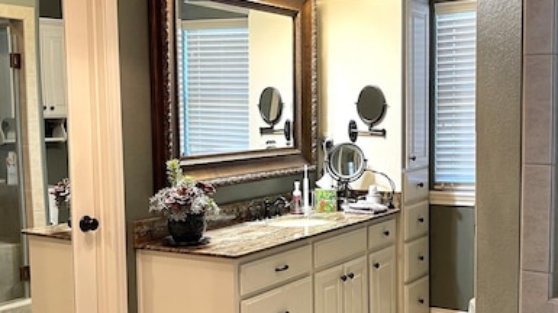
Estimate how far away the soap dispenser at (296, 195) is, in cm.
407.4
